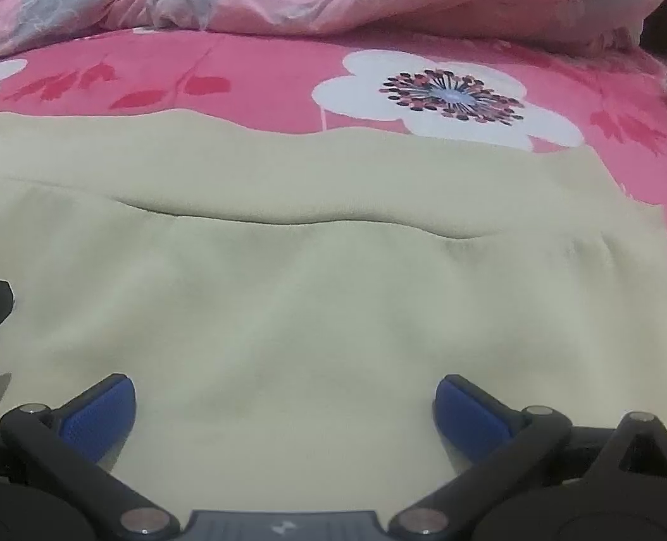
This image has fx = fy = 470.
Any idea how far pixel (464,322) is from pixel (23,395)? Report lengths in cm.
About 15.0 cm.

What is the Euclidean distance between pixel (265,206) and pixel (304,433)? Report lengths in cm.
About 9.9 cm.

More than 12 cm between the camera and pixel (265,206)? True or false?
True.

Which of pixel (174,184) and pixel (304,433) is the camera farther from?
Pixel (174,184).

What is the depth value of pixel (23,395)? Report lengths in cm.
About 12.1 cm.

Roughly how far is pixel (588,397) from pixel (239,371) in the actual scene? Report lengths in cm.
About 11.8 cm.

